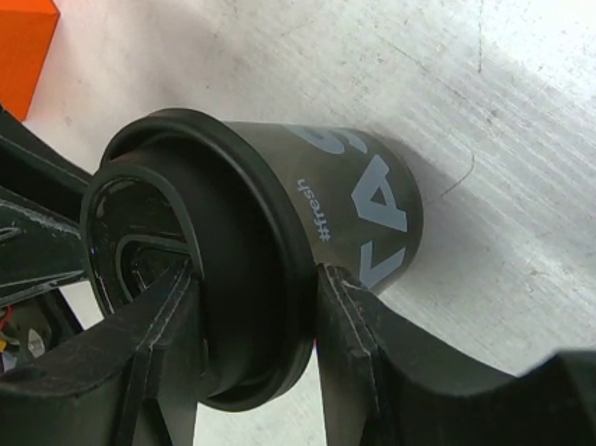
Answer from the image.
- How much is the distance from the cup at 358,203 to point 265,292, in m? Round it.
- approximately 0.05 m
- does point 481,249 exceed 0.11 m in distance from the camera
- yes
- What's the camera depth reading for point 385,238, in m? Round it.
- approximately 0.19 m
